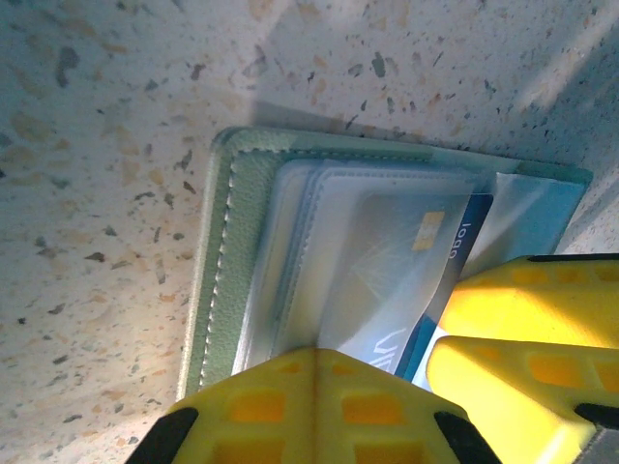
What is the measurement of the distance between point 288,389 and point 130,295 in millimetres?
34

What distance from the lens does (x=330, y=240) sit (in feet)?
0.27

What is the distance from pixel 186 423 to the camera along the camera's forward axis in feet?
0.19

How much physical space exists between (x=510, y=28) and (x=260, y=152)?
0.07 metres

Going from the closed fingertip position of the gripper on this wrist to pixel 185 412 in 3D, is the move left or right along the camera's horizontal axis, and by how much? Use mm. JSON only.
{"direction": "left", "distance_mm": 22}

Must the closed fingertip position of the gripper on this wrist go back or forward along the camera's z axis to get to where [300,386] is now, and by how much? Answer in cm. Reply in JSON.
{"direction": "back", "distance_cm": 2.2}

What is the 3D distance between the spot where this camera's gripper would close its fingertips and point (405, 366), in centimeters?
5.0

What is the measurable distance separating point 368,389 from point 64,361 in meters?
0.06

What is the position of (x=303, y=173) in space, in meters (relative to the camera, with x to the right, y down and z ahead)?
(-0.001, -0.011, 0.071)

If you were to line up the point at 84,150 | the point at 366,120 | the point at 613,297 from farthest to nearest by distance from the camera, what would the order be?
the point at 613,297 → the point at 366,120 → the point at 84,150

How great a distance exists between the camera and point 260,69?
0.06 meters

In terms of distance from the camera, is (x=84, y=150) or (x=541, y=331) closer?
(x=84, y=150)

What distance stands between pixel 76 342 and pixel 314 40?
0.07m

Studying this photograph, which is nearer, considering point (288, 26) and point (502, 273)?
point (288, 26)

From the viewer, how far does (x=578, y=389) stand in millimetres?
80

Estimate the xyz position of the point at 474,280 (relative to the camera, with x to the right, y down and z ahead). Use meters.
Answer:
(0.056, 0.017, 0.128)

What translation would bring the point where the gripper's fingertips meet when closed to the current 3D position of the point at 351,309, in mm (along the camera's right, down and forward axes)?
(9, -14, 3)

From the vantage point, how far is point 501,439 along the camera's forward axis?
0.09 metres

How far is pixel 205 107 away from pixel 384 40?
0.126 feet

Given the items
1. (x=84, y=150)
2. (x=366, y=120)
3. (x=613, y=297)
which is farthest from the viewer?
(x=613, y=297)

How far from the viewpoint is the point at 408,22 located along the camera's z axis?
75mm

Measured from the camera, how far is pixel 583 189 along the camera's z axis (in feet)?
0.51

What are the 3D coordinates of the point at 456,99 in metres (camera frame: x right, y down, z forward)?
(0.036, -0.033, 0.093)

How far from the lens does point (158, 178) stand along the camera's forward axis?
6.2cm

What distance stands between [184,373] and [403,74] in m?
0.08

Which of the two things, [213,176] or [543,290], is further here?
[543,290]

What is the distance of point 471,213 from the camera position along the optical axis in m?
0.11
